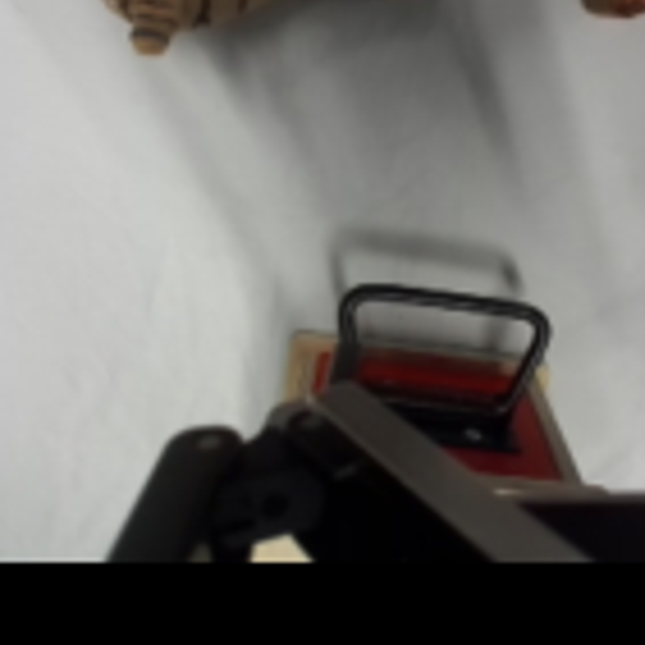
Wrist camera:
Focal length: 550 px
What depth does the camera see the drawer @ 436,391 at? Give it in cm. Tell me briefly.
The range from the camera to the drawer @ 436,391 is 29.5 centimetres.
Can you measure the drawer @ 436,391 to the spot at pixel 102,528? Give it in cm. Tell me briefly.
A string stretched from the drawer @ 436,391 to the spot at pixel 102,528 would measure 26.2 centimetres.
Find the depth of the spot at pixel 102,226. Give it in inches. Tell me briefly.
The spot at pixel 102,226 lies at roughly 11.9 inches from the camera.
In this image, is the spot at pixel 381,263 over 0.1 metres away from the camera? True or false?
true
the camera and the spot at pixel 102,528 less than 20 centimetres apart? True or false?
false
